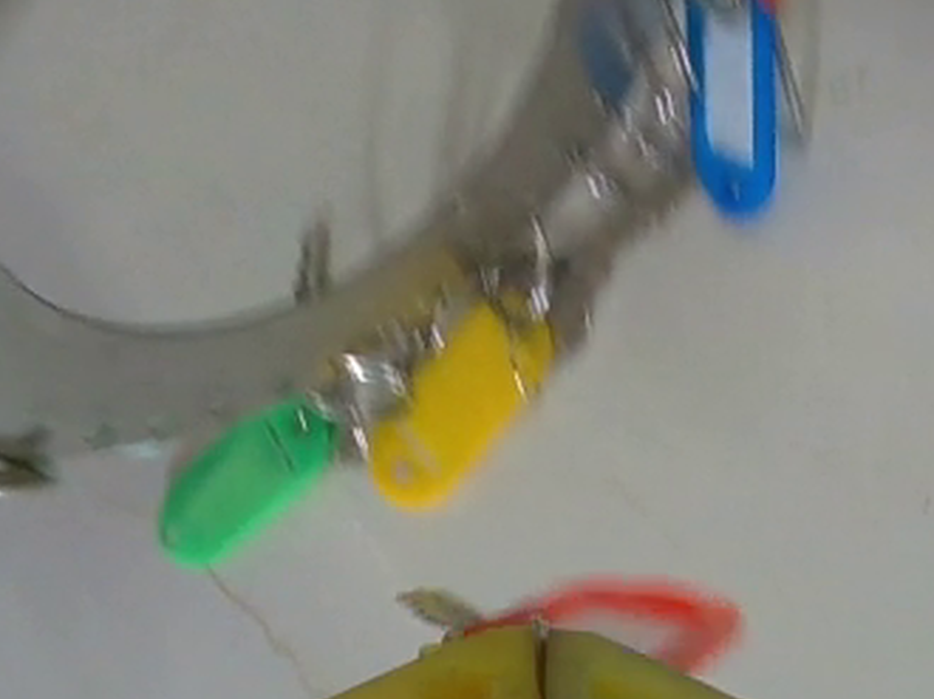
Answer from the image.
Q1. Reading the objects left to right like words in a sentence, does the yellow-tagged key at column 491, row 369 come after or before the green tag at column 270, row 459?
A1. After

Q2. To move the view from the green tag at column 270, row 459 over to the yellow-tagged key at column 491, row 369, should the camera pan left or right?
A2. Right

